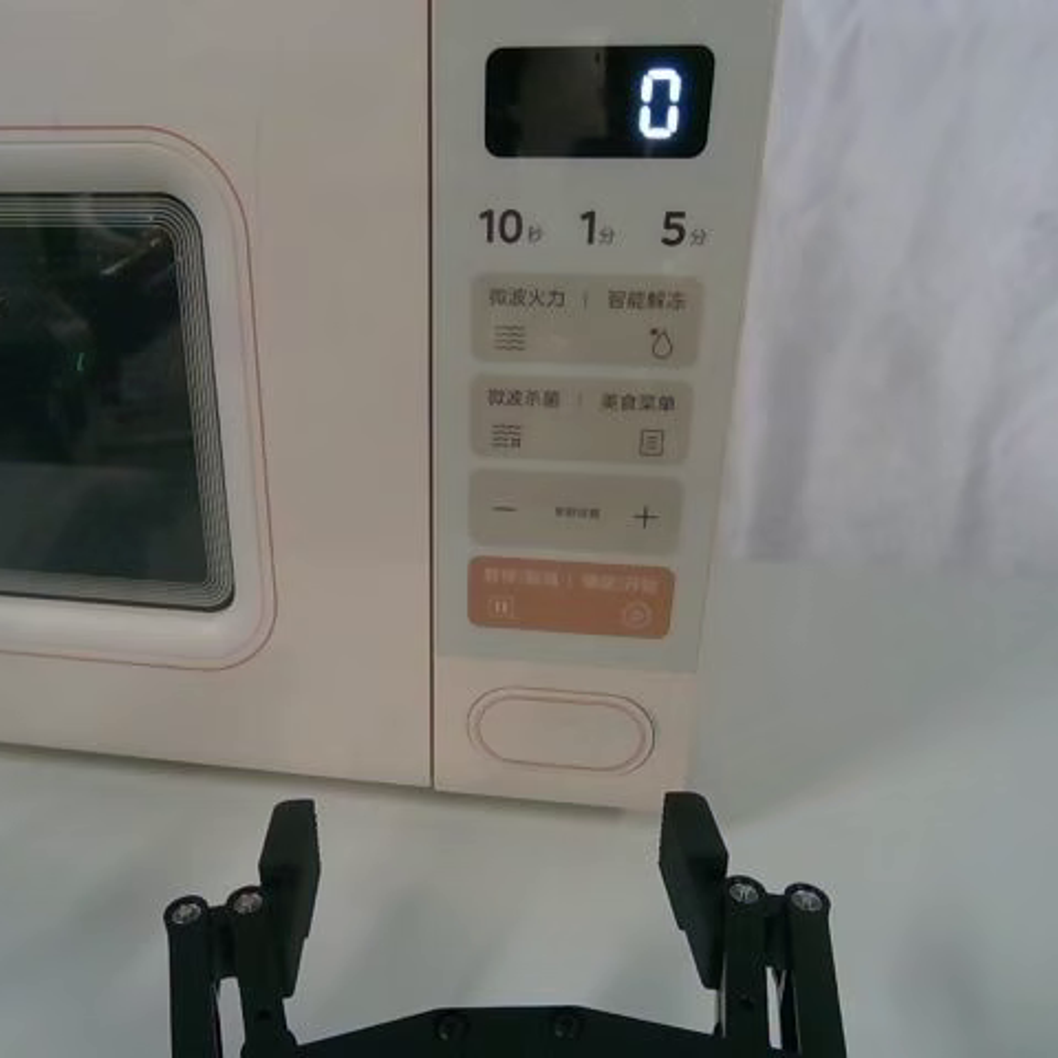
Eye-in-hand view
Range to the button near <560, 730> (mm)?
Close to 270 mm.

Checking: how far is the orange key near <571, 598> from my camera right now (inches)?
I'd estimate 9.9 in.

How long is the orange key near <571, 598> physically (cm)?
Looks like 5.8 cm.

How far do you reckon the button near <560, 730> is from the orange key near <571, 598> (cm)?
Best guess: 4.6 cm.

